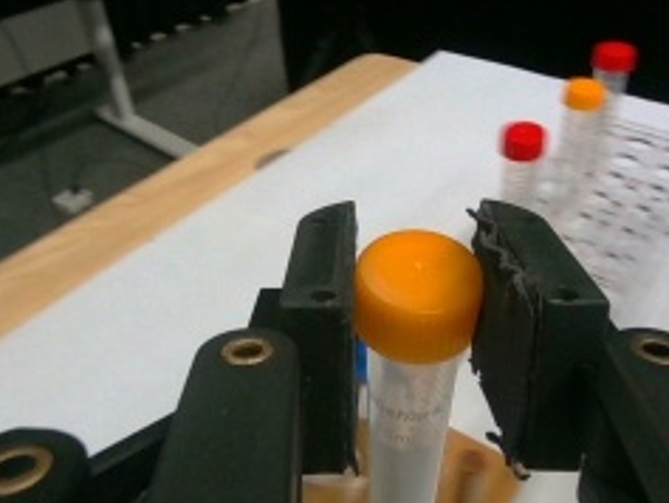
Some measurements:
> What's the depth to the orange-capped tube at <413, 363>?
9.1 cm.
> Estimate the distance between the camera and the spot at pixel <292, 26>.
153.1 cm.
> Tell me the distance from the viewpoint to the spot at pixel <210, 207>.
46.8 cm.
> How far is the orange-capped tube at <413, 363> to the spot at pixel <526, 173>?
21.7 cm.
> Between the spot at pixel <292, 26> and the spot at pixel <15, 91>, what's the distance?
109.9 cm.
